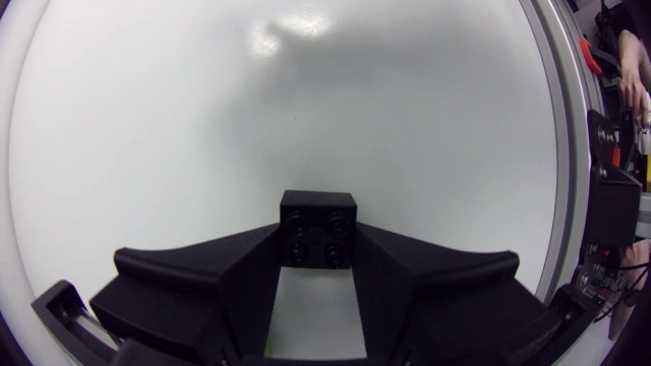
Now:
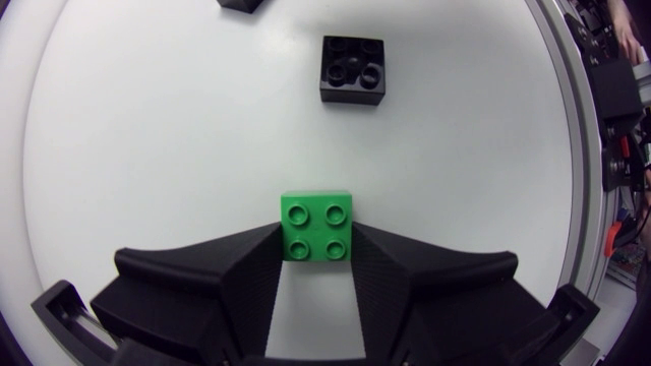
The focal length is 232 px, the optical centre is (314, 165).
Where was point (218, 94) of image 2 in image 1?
[178, 220]
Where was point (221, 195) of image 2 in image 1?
hidden
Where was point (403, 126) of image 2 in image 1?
hidden
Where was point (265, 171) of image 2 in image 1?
hidden
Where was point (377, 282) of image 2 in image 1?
on the gripper
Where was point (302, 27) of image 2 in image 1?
[263, 150]
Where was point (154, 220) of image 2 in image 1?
hidden
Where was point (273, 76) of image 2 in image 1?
[230, 214]
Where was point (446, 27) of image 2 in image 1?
[444, 146]
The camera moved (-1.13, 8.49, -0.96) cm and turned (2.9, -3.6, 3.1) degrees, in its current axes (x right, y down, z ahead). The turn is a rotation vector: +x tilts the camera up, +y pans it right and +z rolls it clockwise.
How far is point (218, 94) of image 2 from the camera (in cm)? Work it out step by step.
Same point in image 1: (178, 220)
Lens distortion: too large to triangulate
Estimated depth ≈ 12.7 cm
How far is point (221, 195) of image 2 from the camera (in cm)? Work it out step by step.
Same point in image 1: hidden, so can't triangulate
Estimated depth ≈ 12.4 cm
